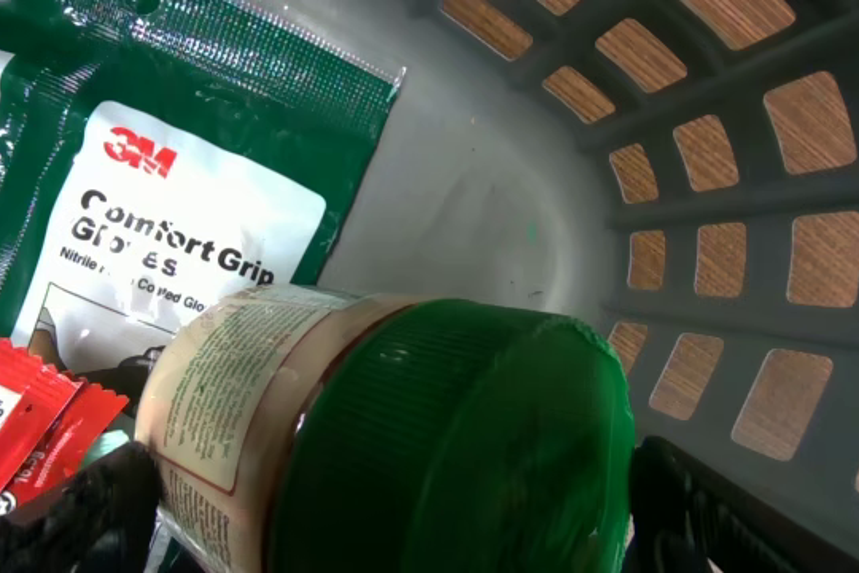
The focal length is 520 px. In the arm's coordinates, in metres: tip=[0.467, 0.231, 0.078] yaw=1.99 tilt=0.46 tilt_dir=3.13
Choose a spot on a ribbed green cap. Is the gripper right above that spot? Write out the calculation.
Ribbed green cap: pixel (458, 468)
Spot straight below the gripper: (389, 470)
Offset right in the image: about 0.003 m
Offset up in the image: about 0.012 m
Image right, in the arm's axes = (cos(yaw), sin(yaw)) = (cos(1.99), sin(1.99)) = (-0.407, 0.913)
Image up, in the arm's axes = (-sin(yaw), cos(yaw)) = (-0.913, -0.407)
Move = offset right * image right + offset up * image up = 0.003 * (-0.407, 0.913) + 0.012 * (-0.913, -0.407) = (-0.012, -0.002) m
New position = tip + move = (0.467, 0.231) + (-0.012, -0.002) = (0.455, 0.229) m
Length of the move = sqrt((-0.012)^2 + (-0.002)^2) = 0.012 m
Lined up (within 0.02 m)? 0.012 < 0.02, so yes
